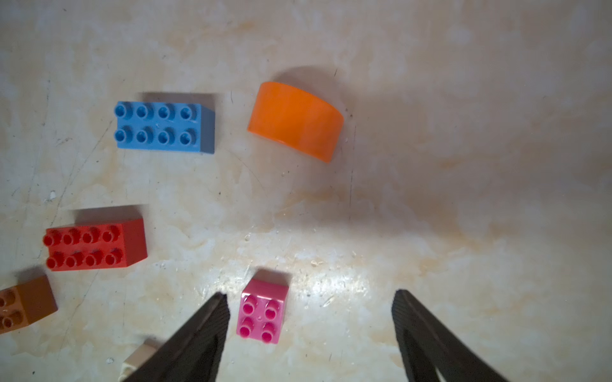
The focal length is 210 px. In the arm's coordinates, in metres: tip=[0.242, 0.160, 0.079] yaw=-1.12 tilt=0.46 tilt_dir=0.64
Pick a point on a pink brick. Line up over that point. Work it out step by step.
Pink brick: pixel (264, 296)
Where the gripper would land: (318, 253)
Offset right in the image: about -0.039 m
Offset up in the image: about -0.026 m
Image right, in the arm's axes = (cos(yaw), sin(yaw)) = (cos(-1.12), sin(-1.12)) = (0.436, -0.900)
Image up, in the arm's axes = (-sin(yaw), cos(yaw)) = (0.900, 0.436)
Move = offset right * image right + offset up * image up = -0.039 * (0.436, -0.900) + (-0.026) * (0.900, 0.436) = (-0.040, 0.024) m
Target = tip + move = (0.242, 0.160) + (-0.040, 0.024) = (0.202, 0.184) m
Distance to move = sqrt((-0.040)^2 + 0.024^2) = 0.047 m
Lined up before the move (within 0.02 m)? 0.047 >= 0.02, so no
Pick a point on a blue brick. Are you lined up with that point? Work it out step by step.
Blue brick: pixel (154, 125)
Where the gripper would land: (318, 253)
Offset right in the image: about -0.124 m
Offset up in the image: about 0.093 m
Image right, in the arm's axes = (cos(yaw), sin(yaw)) = (cos(-1.12), sin(-1.12)) = (0.436, -0.900)
Image up, in the arm's axes = (-sin(yaw), cos(yaw)) = (0.900, 0.436)
Move = offset right * image right + offset up * image up = -0.124 * (0.436, -0.900) + 0.093 * (0.900, 0.436) = (0.030, 0.152) m
Target = tip + move = (0.242, 0.160) + (0.030, 0.152) = (0.272, 0.312) m
Distance to move = sqrt(0.030^2 + 0.152^2) = 0.155 m
Lined up (within 0.02 m)? 0.155 >= 0.02, so no
